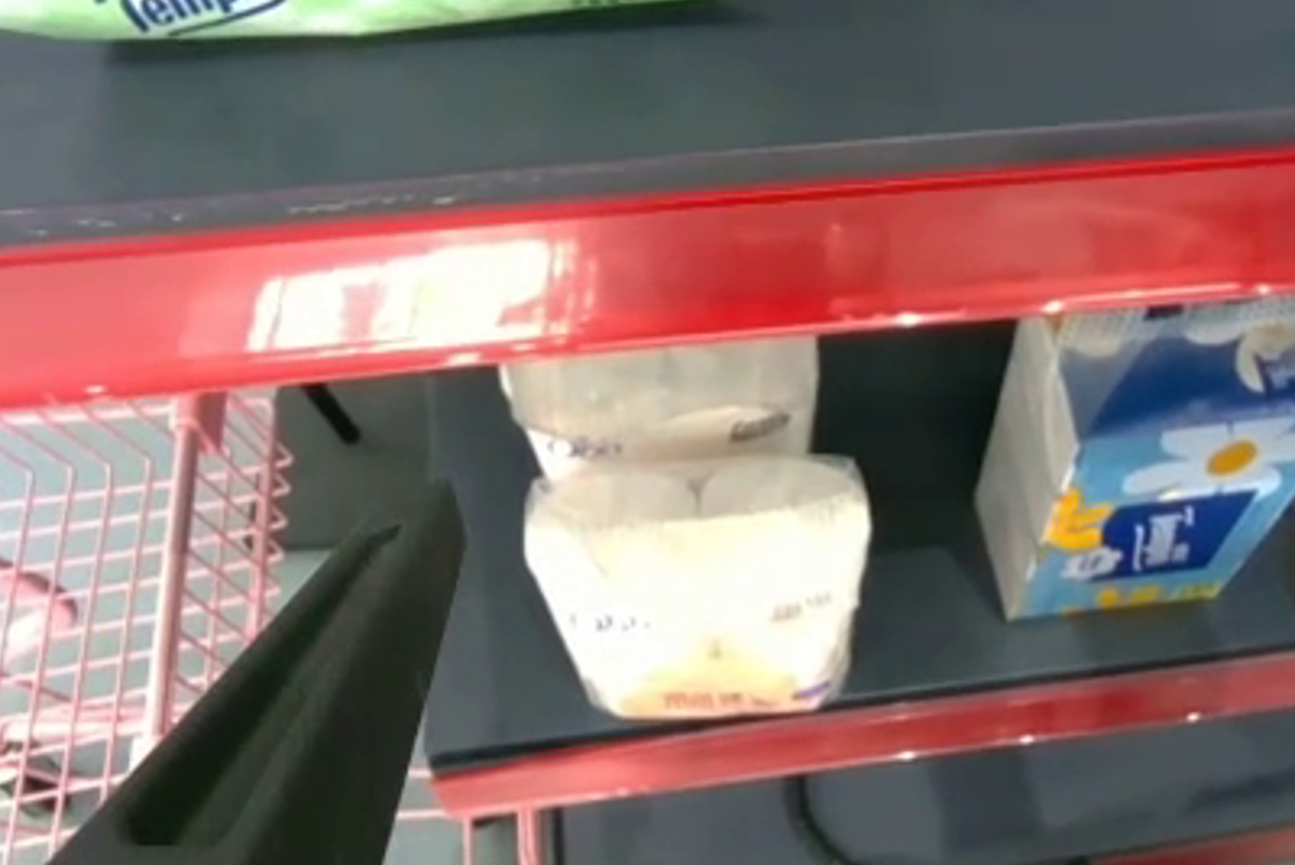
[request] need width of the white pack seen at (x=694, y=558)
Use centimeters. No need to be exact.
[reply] 15 centimeters.
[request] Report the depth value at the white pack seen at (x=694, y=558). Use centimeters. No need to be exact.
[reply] 50 centimeters.
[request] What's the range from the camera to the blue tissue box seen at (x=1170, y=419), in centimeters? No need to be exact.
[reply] 48 centimeters.
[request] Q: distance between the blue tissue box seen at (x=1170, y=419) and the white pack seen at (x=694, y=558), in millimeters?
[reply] 228 millimeters.
